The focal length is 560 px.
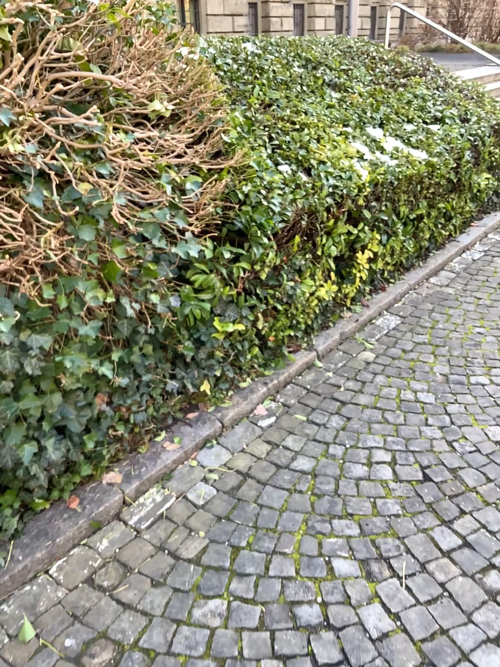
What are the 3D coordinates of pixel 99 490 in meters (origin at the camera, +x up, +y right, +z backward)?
(-0.61, -0.56, -2.09)

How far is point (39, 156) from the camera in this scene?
5.97 feet

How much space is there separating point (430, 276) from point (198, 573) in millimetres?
2842

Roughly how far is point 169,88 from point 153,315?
3.05 feet

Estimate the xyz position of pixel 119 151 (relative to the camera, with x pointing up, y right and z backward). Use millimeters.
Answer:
(670, -494, -2127)

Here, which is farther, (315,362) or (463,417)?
(315,362)

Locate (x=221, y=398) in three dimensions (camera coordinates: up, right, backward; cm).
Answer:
(-34, -13, -259)

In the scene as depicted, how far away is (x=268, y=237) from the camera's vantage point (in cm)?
269

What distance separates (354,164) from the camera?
11.0 feet

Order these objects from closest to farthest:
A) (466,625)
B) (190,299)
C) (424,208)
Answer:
(466,625) → (190,299) → (424,208)

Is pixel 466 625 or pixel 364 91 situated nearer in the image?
pixel 466 625

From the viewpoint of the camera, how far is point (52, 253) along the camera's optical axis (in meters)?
1.76

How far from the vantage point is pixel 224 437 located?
7.93ft

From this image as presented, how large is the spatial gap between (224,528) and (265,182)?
5.08ft

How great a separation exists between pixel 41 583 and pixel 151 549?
1.17ft

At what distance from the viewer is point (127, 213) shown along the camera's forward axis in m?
2.02

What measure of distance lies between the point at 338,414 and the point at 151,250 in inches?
45.0

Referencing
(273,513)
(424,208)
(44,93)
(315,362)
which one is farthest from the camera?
(424,208)

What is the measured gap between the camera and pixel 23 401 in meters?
1.77

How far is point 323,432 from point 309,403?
213 millimetres

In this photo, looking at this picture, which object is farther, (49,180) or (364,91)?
(364,91)

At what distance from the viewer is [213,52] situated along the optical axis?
3787 millimetres

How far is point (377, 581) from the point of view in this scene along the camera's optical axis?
1759mm
